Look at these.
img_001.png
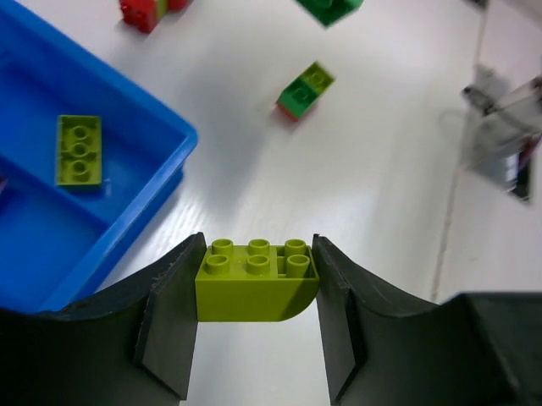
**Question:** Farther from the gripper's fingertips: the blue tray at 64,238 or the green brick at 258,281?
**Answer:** the blue tray

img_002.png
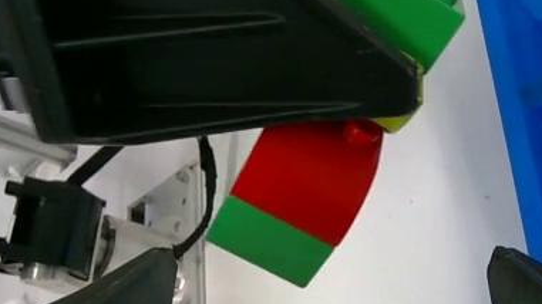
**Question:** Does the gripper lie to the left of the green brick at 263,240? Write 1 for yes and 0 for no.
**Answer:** 0

